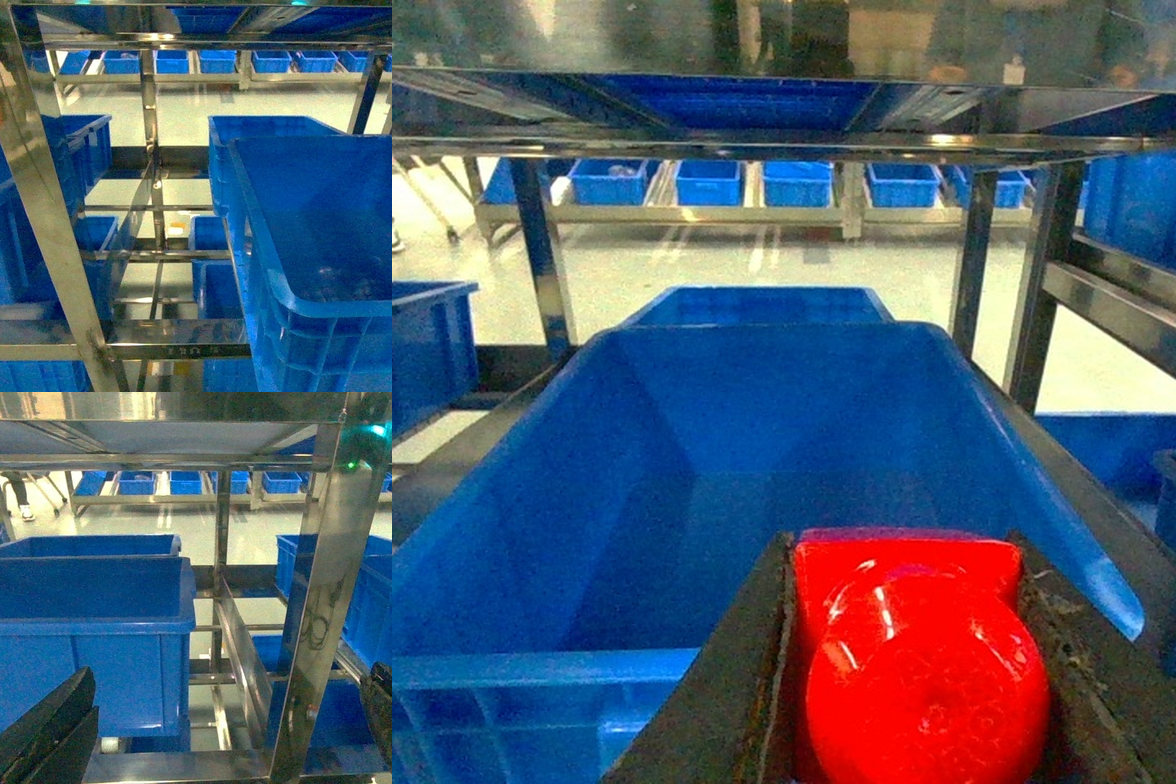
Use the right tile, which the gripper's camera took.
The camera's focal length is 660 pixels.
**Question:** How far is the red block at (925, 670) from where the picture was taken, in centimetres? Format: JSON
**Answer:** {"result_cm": 6.8}

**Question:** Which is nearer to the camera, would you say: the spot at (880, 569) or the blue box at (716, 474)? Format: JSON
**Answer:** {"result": "spot at (880, 569)"}

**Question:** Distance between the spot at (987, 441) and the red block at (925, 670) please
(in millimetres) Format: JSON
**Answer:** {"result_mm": 389}

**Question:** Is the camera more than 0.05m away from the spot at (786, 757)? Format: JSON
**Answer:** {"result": true}

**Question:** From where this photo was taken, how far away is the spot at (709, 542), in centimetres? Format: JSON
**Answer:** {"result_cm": 59.7}

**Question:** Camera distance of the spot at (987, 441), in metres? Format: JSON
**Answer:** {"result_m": 0.437}

